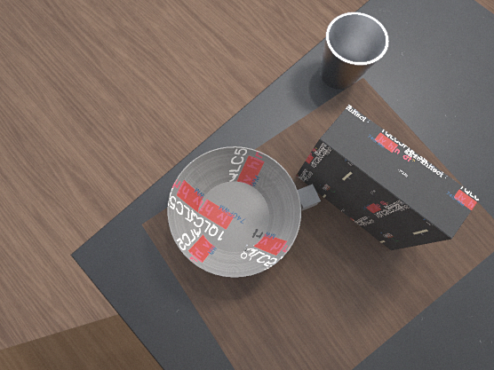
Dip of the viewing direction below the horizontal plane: 73 deg
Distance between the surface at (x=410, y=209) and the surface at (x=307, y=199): 5 inches
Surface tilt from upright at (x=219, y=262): 36 deg
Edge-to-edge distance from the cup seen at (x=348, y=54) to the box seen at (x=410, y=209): 4 inches
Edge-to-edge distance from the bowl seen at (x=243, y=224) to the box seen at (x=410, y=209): 1 inch
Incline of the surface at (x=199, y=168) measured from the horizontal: 57 deg
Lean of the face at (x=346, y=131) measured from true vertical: 90 deg
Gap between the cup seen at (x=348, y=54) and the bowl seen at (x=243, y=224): 6 inches
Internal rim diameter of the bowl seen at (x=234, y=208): 6 inches
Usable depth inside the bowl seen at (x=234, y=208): 2 inches
